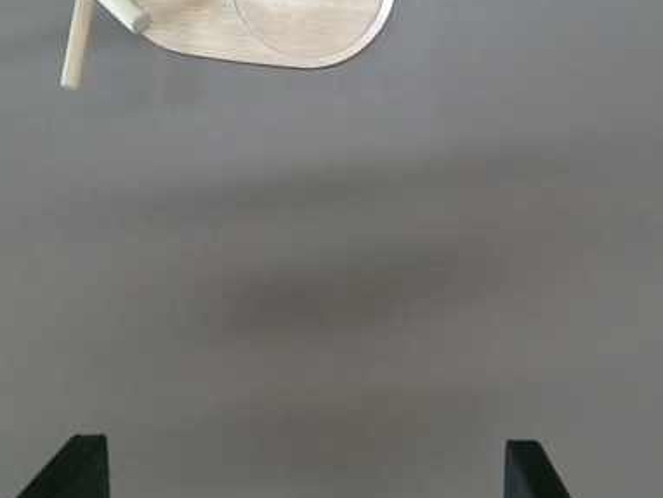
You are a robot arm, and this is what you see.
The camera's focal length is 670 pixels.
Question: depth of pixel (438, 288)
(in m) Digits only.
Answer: 0.58

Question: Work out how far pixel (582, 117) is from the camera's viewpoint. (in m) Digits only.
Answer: 0.54

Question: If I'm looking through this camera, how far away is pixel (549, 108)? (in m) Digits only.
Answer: 0.54

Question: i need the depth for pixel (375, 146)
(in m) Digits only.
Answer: 0.55

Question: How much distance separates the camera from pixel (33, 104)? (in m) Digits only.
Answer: 0.54

